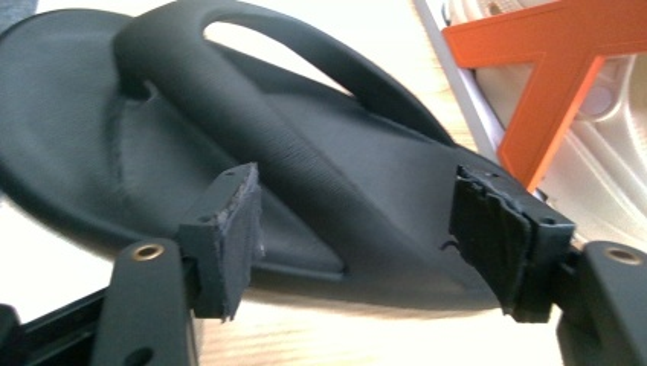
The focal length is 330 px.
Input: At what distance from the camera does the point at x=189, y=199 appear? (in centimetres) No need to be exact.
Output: Roughly 14 cm
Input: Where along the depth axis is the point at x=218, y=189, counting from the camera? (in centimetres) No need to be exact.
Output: Roughly 9 cm
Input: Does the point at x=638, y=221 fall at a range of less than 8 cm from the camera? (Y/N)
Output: N
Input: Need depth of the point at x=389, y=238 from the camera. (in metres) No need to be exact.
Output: Roughly 0.14 m
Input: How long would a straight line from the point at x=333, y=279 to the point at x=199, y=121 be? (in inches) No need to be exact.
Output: Roughly 3 in
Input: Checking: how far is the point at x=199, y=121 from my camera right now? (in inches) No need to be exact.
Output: Roughly 5 in
